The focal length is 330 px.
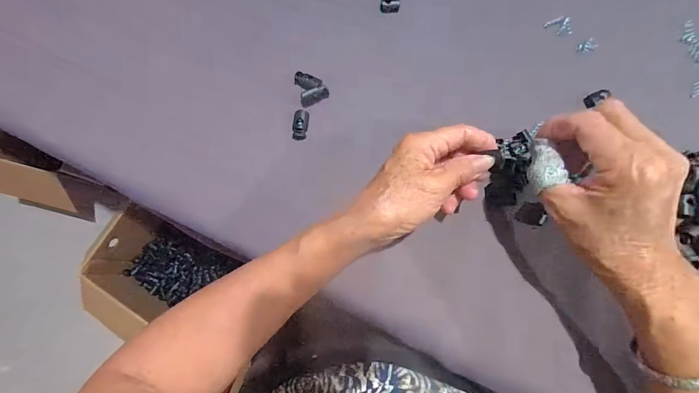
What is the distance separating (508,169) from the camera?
0.307m

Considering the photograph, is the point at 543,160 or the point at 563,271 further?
the point at 563,271

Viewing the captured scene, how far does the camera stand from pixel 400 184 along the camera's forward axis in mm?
241

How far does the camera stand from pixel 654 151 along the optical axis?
0.193m

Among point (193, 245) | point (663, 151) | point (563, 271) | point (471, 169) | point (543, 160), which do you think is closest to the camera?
point (663, 151)

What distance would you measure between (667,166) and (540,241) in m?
0.122

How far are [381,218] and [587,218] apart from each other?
13.2 centimetres

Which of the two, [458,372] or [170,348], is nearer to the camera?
[170,348]

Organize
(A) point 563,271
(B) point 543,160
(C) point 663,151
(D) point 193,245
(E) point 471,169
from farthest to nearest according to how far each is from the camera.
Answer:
1. (D) point 193,245
2. (A) point 563,271
3. (E) point 471,169
4. (B) point 543,160
5. (C) point 663,151

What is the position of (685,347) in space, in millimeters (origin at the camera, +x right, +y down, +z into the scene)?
(201, 90, 198)

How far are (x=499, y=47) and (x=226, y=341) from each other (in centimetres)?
80.3

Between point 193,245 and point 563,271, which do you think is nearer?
point 563,271

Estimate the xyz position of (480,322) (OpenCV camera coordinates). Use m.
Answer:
(0.112, 0.107, 0.283)

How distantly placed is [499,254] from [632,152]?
13.3 cm

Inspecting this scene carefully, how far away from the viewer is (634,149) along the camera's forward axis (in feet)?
0.635

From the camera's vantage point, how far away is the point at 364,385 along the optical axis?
11.52 inches

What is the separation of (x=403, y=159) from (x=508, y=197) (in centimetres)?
12.5

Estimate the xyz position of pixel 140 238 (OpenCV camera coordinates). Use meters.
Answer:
(-0.481, 0.097, 0.762)

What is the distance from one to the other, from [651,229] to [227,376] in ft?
1.023

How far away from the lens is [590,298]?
0.910ft

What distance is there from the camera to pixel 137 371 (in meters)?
0.247

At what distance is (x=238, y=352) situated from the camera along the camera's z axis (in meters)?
0.261

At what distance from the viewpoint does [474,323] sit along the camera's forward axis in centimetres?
28.3
